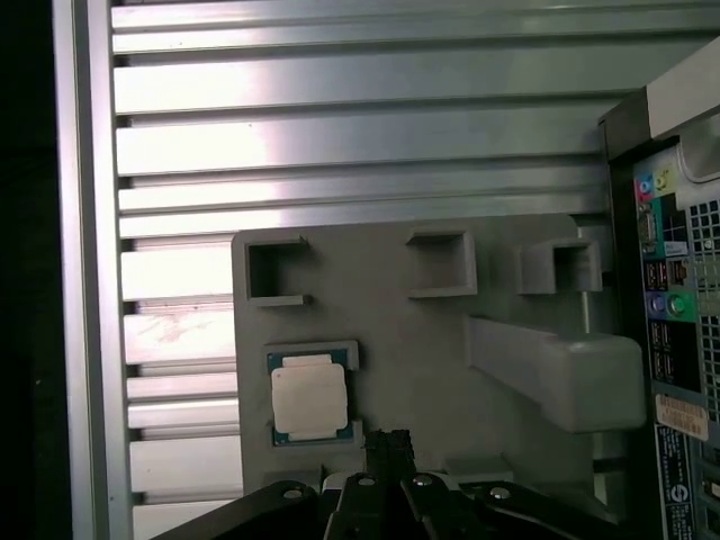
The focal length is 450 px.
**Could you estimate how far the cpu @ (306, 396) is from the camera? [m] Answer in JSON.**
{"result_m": 0.260}

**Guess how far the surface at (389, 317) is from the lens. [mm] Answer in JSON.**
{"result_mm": 277}

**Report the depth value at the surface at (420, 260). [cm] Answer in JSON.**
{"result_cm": 27.9}

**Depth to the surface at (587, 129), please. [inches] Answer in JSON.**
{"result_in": 11.4}

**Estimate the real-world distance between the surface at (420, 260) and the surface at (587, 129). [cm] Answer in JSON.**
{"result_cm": 14.2}

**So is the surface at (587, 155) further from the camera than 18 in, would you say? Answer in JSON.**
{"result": false}

